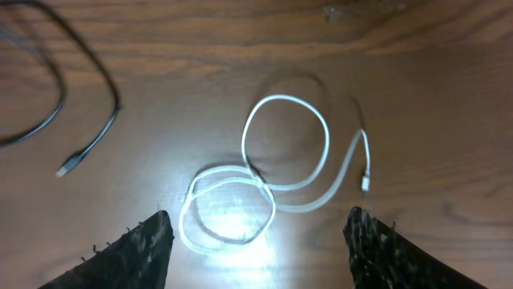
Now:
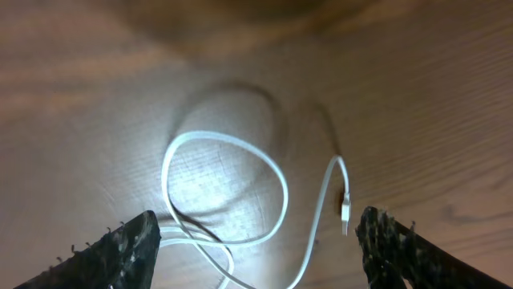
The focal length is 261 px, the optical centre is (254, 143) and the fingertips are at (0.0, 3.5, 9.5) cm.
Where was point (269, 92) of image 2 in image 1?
[323, 84]
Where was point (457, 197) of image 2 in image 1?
[456, 197]
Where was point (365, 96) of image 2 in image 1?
[387, 99]
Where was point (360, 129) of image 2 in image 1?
[381, 122]
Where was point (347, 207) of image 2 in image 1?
[367, 180]
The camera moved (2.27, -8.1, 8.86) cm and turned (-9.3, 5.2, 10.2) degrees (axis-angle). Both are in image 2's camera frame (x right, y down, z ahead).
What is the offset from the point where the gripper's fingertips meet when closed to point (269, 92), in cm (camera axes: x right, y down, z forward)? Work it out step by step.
In image 1: (323, 84)
Lens distortion: small
Without the rotation = (323, 84) rotated by (9.3, -5.2, -10.2) degrees = (286, 29)
Shift in y = 29 − 92 = -63 px
Pixels from centre = 29 − 143 = -114 px
Depth = (focal length × move down − pixels from centre × move ahead) / shift = (261 × (-8.1) − (-114) × 8.86) / (-63) = (-2114.1 − (-1010.04)) / (-63) = -1104.06 / (-63) = 17.5 cm
Right of the camera = (x − centre x) × depth / focal length = (269 − 254) × 17.5 / 261 = 1.0 cm
Down from the camera = (y − centre y) × depth / focal length = (92 − 143) × 17.5 / 261 = -3.4 cm
From the fingertips = (right, down, depth) − fingertips = (1.0, -3.4, 17.5) − (0.0, 3.5, 9.5) = (1.0, -6.9, 8.0) cm
Between the fingers? no
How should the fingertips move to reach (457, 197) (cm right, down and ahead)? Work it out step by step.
In image 1: (456, 197)
Lens distortion: small
Without the rotation = (456, 197) rotated by (9.3, -5.2, -10.2) degrees = (421, 120)
Shift in y = 120 − 197 = -77 px
Pixels from centre = 120 − 143 = -23 px
Depth = (focal length × move down − pixels from centre × move ahead) / shift = (261 × (-8.1) − (-23) × 8.86) / (-77) = (-2114.1 − (-203.78)) / (-77) = -1910.32 / (-77) = 24.8 cm
Right of the camera ≈ 19.6 cm
Down from the camera ≈ 5.3 cm
From the fingertips = (right, down, depth) − fingertips = (19.6, 5.3, 24.8) − (0.0, 3.5, 9.5) = (19.6, 1.8, 15.3) cm
Between the fingers? no
